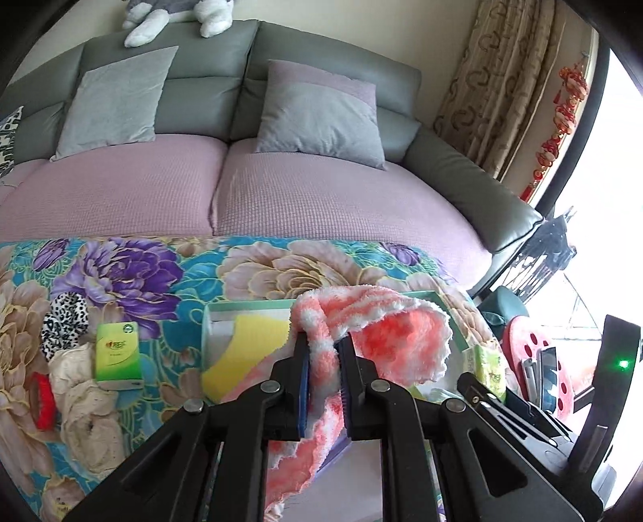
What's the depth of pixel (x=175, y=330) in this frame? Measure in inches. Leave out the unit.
8.6
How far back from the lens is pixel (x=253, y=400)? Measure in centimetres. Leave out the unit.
6.9
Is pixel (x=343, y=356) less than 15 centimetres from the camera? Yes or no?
yes
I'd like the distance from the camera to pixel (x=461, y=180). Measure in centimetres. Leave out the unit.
75.1
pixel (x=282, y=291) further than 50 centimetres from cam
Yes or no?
no
